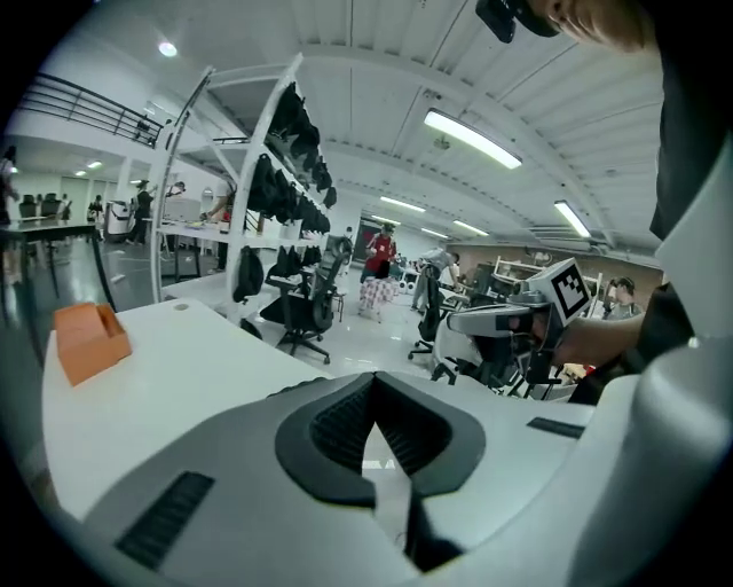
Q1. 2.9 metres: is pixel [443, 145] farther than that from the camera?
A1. nope

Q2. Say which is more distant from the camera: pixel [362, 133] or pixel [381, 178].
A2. pixel [381, 178]

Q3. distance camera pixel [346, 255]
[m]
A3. 1.32 metres

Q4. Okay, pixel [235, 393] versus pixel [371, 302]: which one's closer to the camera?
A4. pixel [235, 393]

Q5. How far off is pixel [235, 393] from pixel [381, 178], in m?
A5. 4.67 metres

